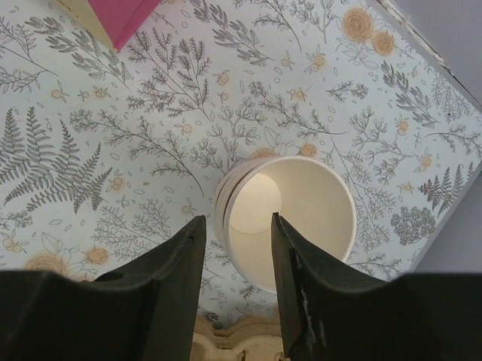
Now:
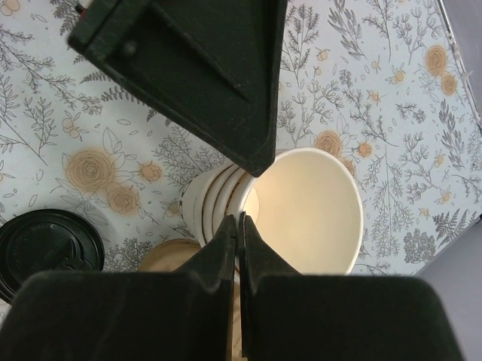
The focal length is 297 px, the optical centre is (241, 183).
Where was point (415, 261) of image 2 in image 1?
[414, 240]
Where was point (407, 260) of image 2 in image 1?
[403, 243]
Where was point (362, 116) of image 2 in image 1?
[292, 119]
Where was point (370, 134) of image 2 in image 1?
[309, 133]
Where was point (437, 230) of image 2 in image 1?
[429, 199]
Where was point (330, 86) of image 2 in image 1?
[244, 105]
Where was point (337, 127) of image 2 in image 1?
[268, 141]
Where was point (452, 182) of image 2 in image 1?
[428, 143]
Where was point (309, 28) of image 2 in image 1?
[198, 59]
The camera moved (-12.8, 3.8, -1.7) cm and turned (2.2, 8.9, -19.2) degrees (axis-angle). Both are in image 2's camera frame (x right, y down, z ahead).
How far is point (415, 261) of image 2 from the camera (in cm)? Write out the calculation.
Match in image 1: (414, 240)
Lens distortion: small
Without the rotation = (414, 240) rotated by (-2.2, -8.9, 19.2) degrees = (331, 291)
Shift in x = 331 - 415 = -84 px
Pixels from centre = 331 - 241 = 90 px
Depth = (focal length × move right - pixels from centre × move ahead) / shift = (297 × (-12.8) - 90 × (-1.7)) / (-84) = (-3801.6 - (-153)) / (-84) = -3648.6 / (-84) = 43.4 cm
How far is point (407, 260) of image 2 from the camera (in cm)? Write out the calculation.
Match in image 1: (403, 243)
Lens distortion: small
Without the rotation = (403, 243) rotated by (-2.2, -8.9, 19.2) degrees = (321, 291)
Shift in x = 321 - 407 = -86 px
Pixels from centre = 321 - 241 = 80 px
Depth = (focal length × move right - pixels from centre × move ahead) / shift = (297 × (-12.8) - 80 × (-1.7)) / (-86) = (-3801.6 - (-136)) / (-86) = -3665.6 / (-86) = 42.6 cm
